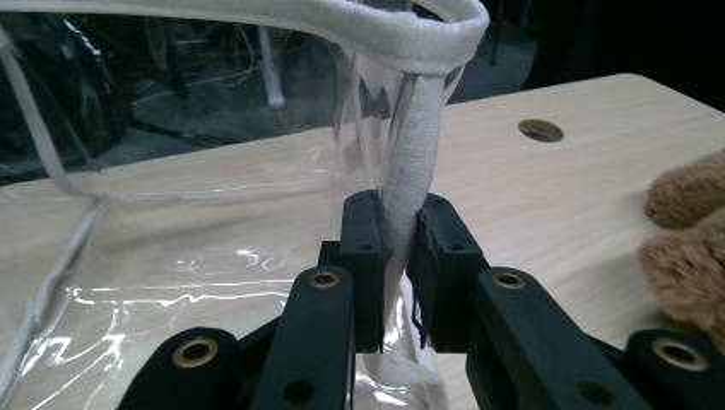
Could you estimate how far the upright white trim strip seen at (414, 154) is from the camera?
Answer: I'd estimate 0.088 m.
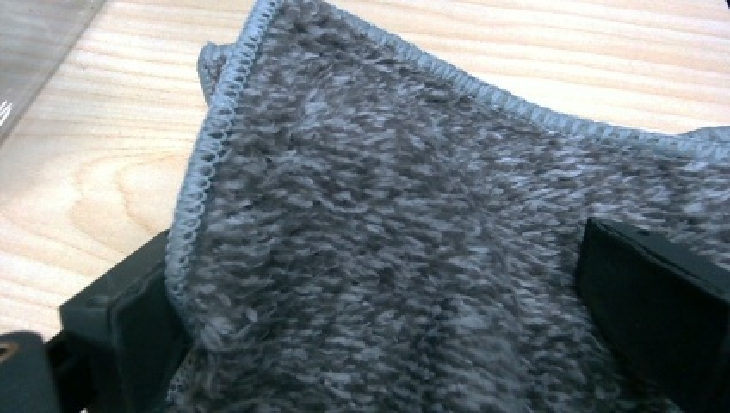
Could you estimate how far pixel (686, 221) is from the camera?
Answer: I'd estimate 0.083 m.
